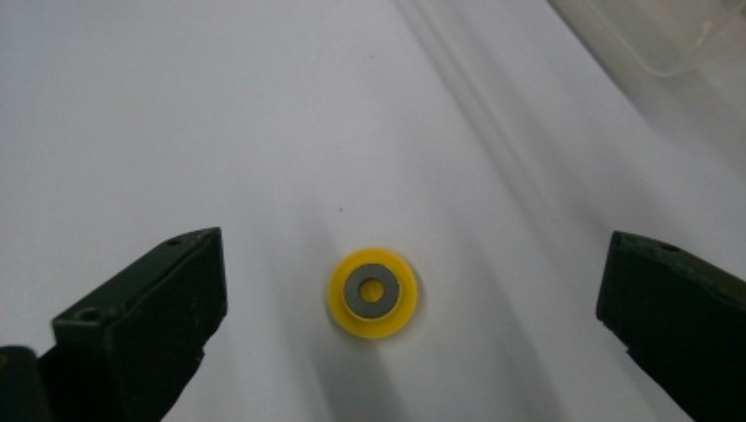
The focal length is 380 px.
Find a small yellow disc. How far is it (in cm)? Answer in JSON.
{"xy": [379, 327], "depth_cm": 12.5}
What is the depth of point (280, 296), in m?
0.136
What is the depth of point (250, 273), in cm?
14.0
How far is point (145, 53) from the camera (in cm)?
18.1
